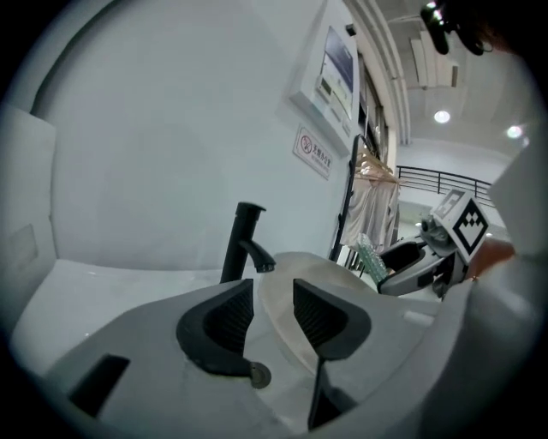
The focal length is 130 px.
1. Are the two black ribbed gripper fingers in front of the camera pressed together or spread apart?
Spread apart
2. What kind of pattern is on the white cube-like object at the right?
It has a black-and-white square marker pattern, like a blocky code.
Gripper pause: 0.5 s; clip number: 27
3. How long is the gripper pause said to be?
The gripper pause is given as 0.5 s.
4. The tap at column 242, row 244 is how far from the camera in mm? Return JSON.
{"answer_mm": 205}
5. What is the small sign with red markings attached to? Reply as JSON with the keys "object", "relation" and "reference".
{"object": "small sign with red markings", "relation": "on", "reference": "white wall"}
6. Say whether pixel column 274, row 235 is located less than 190 mm from the camera that shot this. Return JSON.
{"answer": false}
